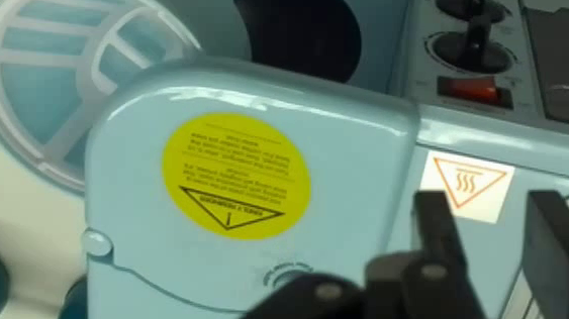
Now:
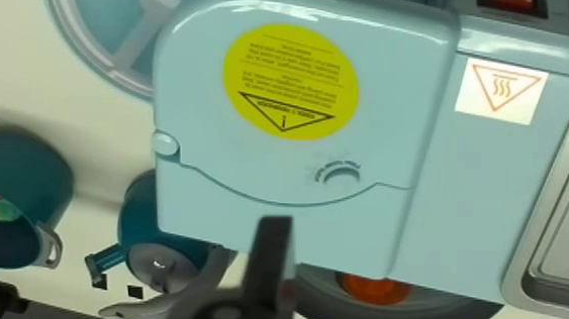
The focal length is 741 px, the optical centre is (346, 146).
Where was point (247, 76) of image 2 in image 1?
[188, 169]
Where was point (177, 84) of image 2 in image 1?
[111, 177]
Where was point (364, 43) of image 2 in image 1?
[316, 134]
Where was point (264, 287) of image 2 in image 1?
on the gripper
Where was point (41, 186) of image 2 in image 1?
out of view
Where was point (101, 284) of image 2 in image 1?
out of view
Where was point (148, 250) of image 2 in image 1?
out of view
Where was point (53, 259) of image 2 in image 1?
out of view
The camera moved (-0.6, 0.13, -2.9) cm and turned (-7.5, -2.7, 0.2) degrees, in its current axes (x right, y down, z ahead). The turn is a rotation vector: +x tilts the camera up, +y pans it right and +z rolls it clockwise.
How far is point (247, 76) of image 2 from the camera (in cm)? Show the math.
In image 1: (188, 169)
Lens distortion: small
With the camera's turn undone = (188, 169) rotated by (7.5, 2.7, -0.2) degrees = (224, 72)
Parallax in x = 224 − 247 = -23 px
Pixels from centre = 224 − 346 = -122 px
Depth = (focal length × move right − pixels from centre × move ahead) / parallax = (741 × (-0.6) − (-122) × (-2.9)) / (-23) = (-444.6 − 353.8) / (-23) = -798.4 / (-23) = 34.7 cm
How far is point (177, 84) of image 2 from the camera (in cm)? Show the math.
In image 1: (111, 177)
Lens distortion: small
With the camera's turn undone = (111, 177) rotated by (7.5, 2.7, -0.2) degrees = (148, 81)
Parallax in x = 148 − 177 = -29 px
Pixels from centre = 148 − 346 = -198 px
Depth = (focal length × move right − pixels from centre × move ahead) / parallax = (741 × (-0.6) − (-198) × (-2.9)) / (-29) = (-444.6 − 574.2) / (-29) = -1018.8 / (-29) = 35.1 cm
